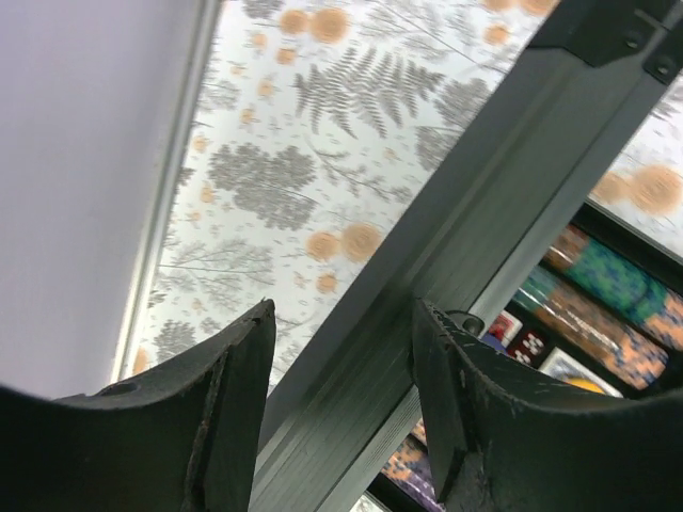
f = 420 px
Of the surface at (232,34) and the surface at (63,52), which has the smaller depth?
Answer: Looking at the surface at (232,34) and the surface at (63,52), the camera sits closer to the surface at (63,52).
Work out how far the surface at (479,314) is from the camera's viewpoint.
Answer: The image puts the surface at (479,314) at a depth of 153mm.
How far do you reckon the surface at (80,385) is from the surface at (178,246)?
Answer: The distance separating the surface at (80,385) and the surface at (178,246) is roughly 198mm.
So how far away from us is the surface at (648,443) in this picture?
Answer: The surface at (648,443) is at a depth of 37mm.
Less than 700mm from the camera: is that where the surface at (178,246) is? Yes or no?
Answer: yes
Give me the range from the camera to the surface at (80,385).
Answer: The surface at (80,385) has a depth from the camera of 472mm.
i need the depth for the surface at (120,255)
Answer: The camera sees the surface at (120,255) at a depth of 489mm.
